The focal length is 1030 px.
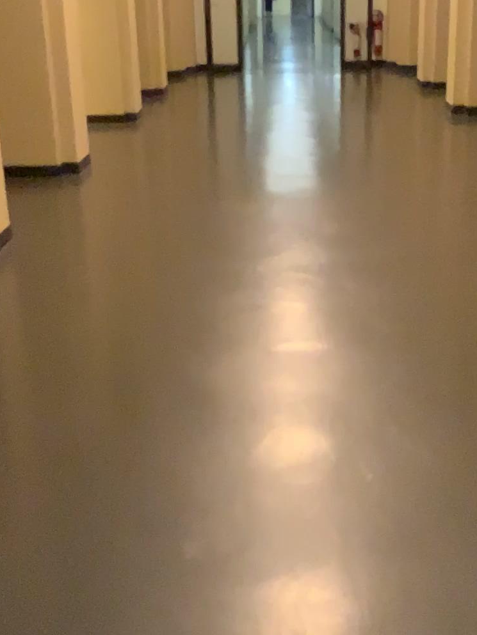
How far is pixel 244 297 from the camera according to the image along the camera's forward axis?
4808mm

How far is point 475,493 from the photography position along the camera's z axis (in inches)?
116

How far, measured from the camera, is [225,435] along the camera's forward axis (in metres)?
3.42

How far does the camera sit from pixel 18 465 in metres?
3.28

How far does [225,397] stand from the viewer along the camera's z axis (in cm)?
373

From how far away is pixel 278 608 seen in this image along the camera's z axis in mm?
2444

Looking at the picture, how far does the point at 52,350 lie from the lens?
4.25 metres

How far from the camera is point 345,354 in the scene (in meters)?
4.09

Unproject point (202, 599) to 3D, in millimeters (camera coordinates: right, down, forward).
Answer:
(-90, 691, 2497)

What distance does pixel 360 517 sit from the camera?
286 centimetres
